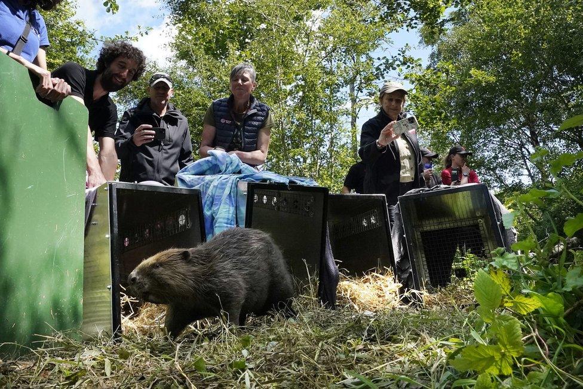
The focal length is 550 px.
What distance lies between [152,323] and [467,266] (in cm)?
273

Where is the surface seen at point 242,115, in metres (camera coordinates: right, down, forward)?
(-0.47, -0.76, 5.28)

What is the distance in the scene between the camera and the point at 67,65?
13.6ft

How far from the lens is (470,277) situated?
4.77 m

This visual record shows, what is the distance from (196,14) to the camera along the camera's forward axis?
62.7ft

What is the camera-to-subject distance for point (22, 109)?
3.02m

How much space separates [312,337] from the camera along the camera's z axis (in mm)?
2869

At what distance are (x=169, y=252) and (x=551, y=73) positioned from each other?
19.1 metres

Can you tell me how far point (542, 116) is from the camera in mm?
20000

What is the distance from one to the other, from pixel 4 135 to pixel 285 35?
41.0 feet

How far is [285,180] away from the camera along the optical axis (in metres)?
4.39

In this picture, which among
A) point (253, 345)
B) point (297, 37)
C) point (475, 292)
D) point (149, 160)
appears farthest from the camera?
point (297, 37)

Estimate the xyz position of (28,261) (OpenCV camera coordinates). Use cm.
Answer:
(-144, 36, 303)

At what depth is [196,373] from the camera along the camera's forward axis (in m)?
2.51

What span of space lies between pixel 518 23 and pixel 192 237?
1834 centimetres

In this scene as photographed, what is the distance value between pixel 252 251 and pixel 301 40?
39.8ft

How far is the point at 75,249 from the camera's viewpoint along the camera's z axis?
11.2ft

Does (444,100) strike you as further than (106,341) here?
Yes

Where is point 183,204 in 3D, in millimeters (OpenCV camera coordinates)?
(-853, 83, 4375)

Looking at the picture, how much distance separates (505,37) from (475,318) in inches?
760

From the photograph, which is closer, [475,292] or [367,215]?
[475,292]

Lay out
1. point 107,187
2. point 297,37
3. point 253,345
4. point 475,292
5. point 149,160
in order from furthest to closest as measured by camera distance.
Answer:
point 297,37
point 149,160
point 107,187
point 253,345
point 475,292
